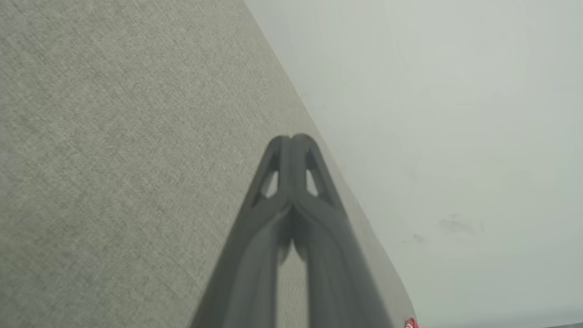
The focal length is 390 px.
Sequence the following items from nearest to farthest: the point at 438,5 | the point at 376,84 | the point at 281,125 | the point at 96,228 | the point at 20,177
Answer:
the point at 20,177 → the point at 96,228 → the point at 281,125 → the point at 438,5 → the point at 376,84

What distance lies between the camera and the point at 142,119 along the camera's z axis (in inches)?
8.50

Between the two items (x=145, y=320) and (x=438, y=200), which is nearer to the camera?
(x=145, y=320)

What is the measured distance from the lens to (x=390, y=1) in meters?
0.589

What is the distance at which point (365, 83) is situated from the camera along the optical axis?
69.3 cm

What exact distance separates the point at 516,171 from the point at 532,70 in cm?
23.6

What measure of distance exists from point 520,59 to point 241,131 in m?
0.563

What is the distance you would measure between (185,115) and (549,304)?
3.963 ft

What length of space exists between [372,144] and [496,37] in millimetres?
301

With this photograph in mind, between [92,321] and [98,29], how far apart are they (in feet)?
0.468

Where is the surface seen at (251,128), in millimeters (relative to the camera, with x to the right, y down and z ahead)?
(-32, -29, 313)

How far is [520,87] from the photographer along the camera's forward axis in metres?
0.659

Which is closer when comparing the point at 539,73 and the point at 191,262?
the point at 191,262

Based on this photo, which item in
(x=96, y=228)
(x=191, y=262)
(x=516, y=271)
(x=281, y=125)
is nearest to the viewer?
(x=96, y=228)

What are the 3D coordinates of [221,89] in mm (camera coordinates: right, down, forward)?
(-53, -57, 291)

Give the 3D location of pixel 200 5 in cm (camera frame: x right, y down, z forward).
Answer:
(-7.2, -12.7, 29.8)

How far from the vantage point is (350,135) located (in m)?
0.774

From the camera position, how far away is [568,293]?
102.4cm

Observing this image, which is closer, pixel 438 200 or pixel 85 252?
pixel 85 252

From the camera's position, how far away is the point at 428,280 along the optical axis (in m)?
1.065

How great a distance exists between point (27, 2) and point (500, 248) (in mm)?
1039

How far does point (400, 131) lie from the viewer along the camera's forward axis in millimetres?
754

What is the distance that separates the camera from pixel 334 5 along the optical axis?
604 millimetres
